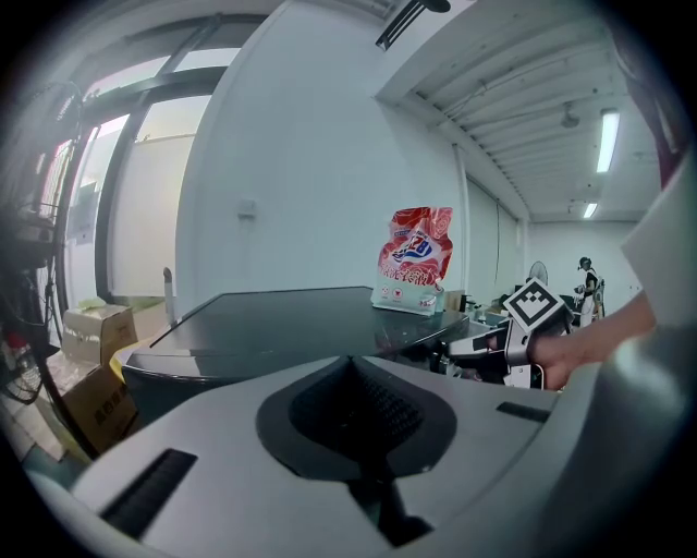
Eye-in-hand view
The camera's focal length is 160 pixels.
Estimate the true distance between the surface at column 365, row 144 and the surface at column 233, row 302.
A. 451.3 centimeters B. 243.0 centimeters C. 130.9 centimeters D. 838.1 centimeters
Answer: C
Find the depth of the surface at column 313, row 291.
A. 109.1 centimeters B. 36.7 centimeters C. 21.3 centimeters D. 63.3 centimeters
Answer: D
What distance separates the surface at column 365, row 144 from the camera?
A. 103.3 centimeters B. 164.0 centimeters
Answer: A
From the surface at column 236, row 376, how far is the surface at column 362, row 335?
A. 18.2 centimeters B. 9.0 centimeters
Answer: A
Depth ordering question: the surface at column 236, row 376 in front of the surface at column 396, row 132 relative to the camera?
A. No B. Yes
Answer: B
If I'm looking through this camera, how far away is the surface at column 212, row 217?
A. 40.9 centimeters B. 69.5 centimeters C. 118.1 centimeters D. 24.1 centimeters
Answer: B
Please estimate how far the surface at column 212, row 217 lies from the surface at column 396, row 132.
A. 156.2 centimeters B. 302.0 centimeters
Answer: A
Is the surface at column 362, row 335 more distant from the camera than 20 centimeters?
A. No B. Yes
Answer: B
